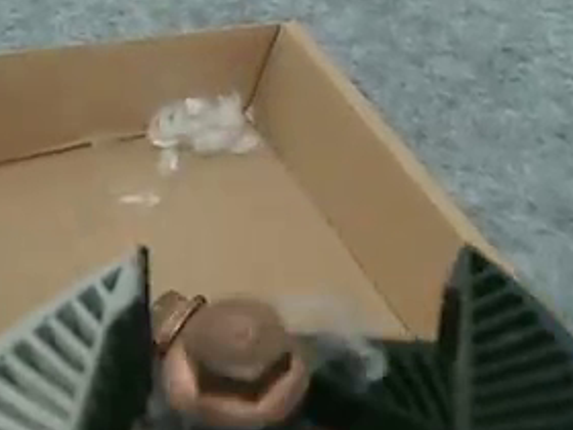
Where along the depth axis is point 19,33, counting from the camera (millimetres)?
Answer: 392 mm
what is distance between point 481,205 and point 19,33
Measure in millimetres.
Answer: 208 mm
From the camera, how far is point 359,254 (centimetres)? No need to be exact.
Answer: 34 cm
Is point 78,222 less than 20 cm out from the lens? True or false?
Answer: false
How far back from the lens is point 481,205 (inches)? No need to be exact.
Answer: 15 in
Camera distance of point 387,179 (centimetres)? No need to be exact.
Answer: 31 cm
